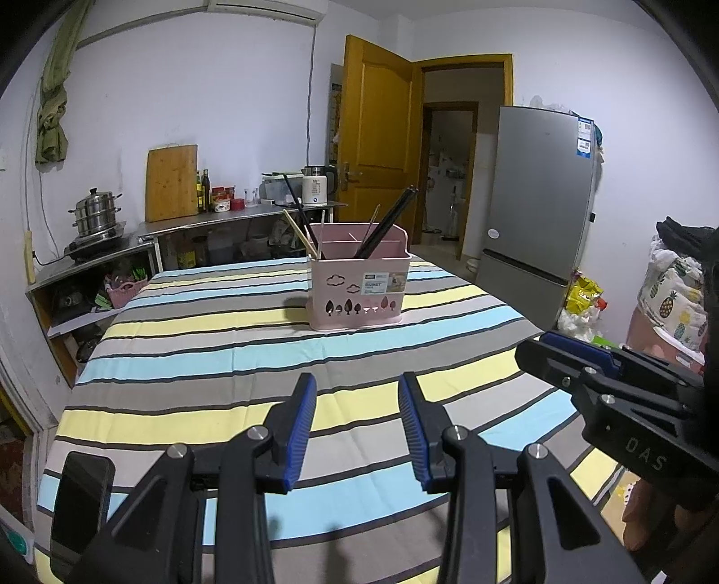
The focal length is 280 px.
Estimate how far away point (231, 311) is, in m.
0.43
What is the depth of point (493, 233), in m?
1.21
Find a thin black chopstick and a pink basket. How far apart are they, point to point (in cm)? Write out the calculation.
Thin black chopstick: pixel (370, 244), depth ~ 36.1 cm
Pink basket: pixel (350, 293), depth ~ 39.3 cm
Difference across the image ~ 6.9 cm
Depth difference = 39.3 - 36.1 = 3.2 cm
Straight-line distance = sqrt(difference across the image**2 + depth difference**2) = sqrt(6.9**2 + 3.2**2) = 7.6 cm
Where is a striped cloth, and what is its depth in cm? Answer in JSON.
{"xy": [198, 357], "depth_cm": 32.1}
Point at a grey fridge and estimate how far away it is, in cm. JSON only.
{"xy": [540, 215], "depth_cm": 100.1}
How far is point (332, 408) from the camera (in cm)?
27.5
